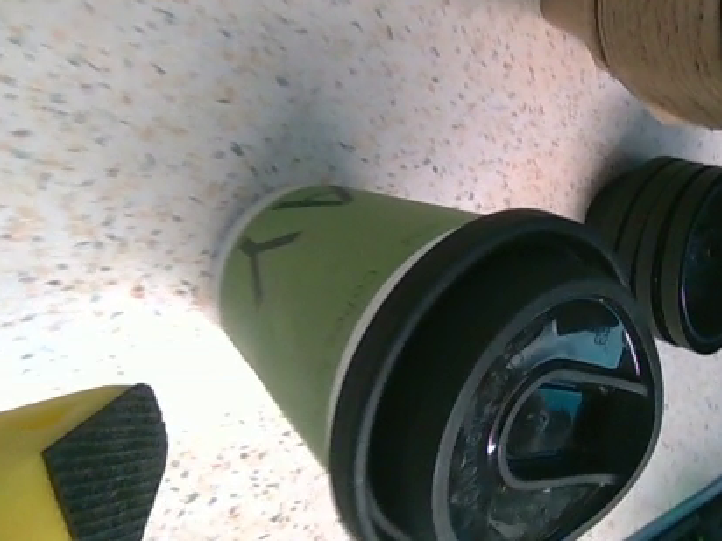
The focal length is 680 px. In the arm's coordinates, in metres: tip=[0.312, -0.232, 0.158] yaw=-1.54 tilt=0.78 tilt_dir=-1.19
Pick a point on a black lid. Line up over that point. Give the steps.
Black lid: at (489, 436)
Spot straight below the gripper: (132, 205)
Error right in the image ≈ 0.029 m
Error up in the image ≈ -0.029 m
Image right, in the arm's axes = (cos(yaw), sin(yaw)) = (cos(-1.54), sin(-1.54)) = (0.031, -1.000)
Image up, in the arm's axes = (-sin(yaw), cos(yaw)) = (1.000, 0.031)
Move = error right * image right + error up * image up = 0.029 * (0.031, -1.000) + (-0.029) * (1.000, 0.031) = (-0.028, -0.030) m
Target = tip + move = (0.312, -0.232) + (-0.028, -0.030) = (0.284, -0.262) m
Distance to move = sqrt((-0.028)^2 + (-0.030)^2) = 0.041 m
Lined up before moving (within 0.02 m)? 0.041 >= 0.02, so no
